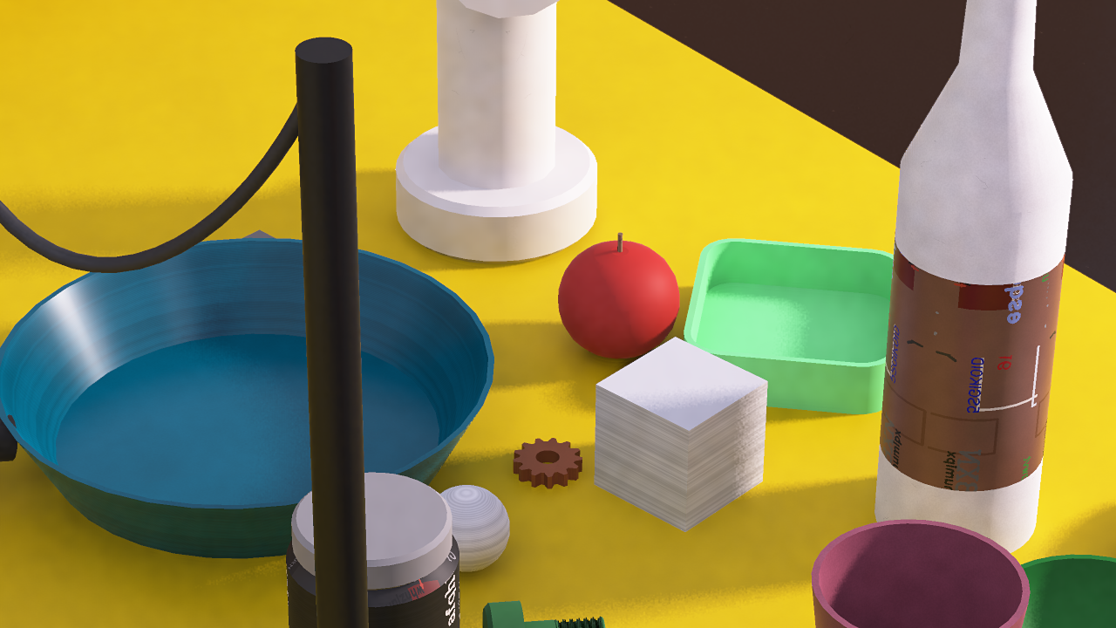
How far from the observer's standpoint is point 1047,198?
1391mm

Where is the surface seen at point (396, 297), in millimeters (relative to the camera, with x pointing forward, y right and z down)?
(1617, -82, -8)

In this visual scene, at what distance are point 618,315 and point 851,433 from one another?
13.0cm

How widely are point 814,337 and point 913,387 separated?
0.652ft

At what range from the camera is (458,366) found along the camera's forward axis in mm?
1573

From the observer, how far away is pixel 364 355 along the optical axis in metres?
1.622

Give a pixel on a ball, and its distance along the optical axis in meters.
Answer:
(477, 525), 1.449 meters

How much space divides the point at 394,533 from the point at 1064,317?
0.502 m

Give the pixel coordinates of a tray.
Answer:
(797, 319)

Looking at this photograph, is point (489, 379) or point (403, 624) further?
point (489, 379)

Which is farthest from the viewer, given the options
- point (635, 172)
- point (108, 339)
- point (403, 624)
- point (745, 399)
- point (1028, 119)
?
point (635, 172)

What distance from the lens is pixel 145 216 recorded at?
68.76 inches

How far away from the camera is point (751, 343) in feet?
5.370

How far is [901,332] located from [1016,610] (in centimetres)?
18.9

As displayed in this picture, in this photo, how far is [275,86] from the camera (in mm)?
1877

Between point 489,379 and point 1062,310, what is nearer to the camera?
point 489,379

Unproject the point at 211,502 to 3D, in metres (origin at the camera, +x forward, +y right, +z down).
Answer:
(1.511, -0.163, 0.089)

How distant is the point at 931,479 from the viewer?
57.61 inches

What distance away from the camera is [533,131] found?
5.560 feet
